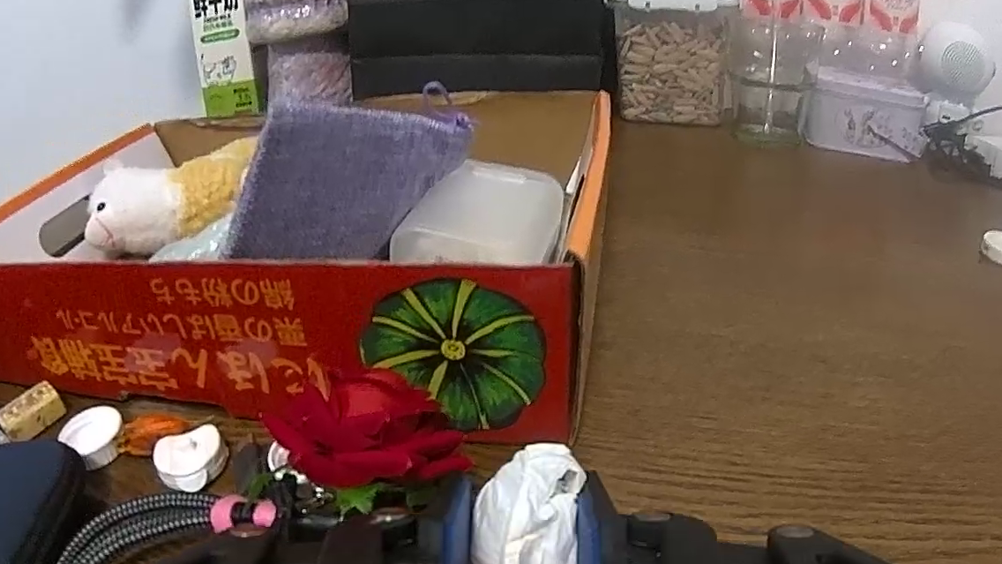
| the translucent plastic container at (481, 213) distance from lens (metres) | 0.293 |
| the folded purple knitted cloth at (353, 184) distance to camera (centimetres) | 22.5 |
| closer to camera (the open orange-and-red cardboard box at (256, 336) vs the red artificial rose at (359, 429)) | red artificial rose |
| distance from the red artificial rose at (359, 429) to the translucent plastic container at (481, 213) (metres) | 0.145 |
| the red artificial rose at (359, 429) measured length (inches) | 2.1 |
